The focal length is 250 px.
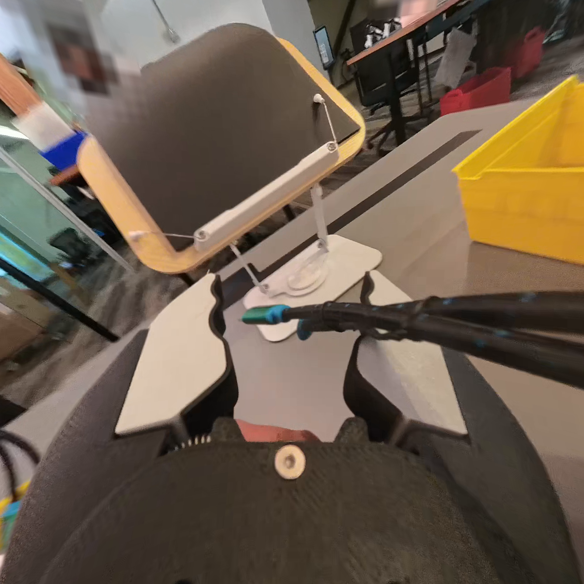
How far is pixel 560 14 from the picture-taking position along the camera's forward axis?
2.435 metres

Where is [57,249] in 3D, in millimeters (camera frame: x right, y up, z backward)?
(-4676, 839, -4882)

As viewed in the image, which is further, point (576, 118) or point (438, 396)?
point (576, 118)

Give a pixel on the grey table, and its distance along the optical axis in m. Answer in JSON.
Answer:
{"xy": [474, 284], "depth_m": 0.283}

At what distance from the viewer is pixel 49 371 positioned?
97.06 inches

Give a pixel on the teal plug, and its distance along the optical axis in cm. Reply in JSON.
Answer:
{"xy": [256, 315], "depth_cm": 14.4}

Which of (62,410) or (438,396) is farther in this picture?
(62,410)

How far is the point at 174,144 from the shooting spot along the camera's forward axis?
0.317m

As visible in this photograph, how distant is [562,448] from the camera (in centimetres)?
16.7

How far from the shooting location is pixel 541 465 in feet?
0.170

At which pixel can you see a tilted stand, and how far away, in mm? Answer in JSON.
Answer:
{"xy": [221, 132], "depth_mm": 320}

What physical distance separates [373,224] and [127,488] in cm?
48.6

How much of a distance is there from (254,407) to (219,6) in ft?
16.664

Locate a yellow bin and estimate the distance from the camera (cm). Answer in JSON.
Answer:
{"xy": [521, 205], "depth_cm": 24.4}

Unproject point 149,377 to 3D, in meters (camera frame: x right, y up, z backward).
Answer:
(-0.041, -0.024, -0.070)

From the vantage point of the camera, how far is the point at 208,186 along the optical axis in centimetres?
30.3

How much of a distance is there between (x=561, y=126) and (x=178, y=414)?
529 mm

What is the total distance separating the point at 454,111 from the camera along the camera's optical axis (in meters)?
2.123

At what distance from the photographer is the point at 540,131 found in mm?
312

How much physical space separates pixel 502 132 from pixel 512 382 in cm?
28.0

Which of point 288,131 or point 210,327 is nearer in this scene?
point 210,327
